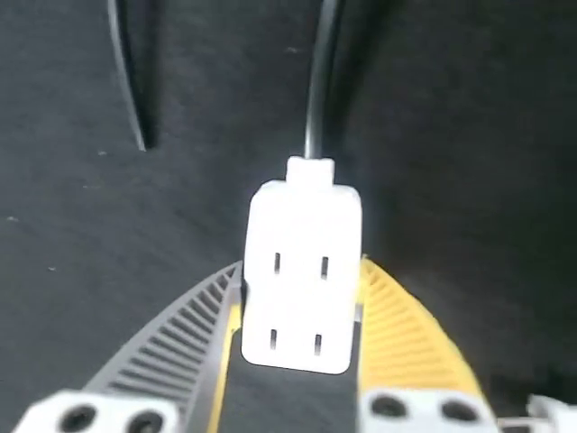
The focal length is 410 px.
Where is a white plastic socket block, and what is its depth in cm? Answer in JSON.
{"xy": [305, 218], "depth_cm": 10.1}
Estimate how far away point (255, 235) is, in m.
0.103
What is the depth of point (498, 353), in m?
0.119
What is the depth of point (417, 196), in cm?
11.0
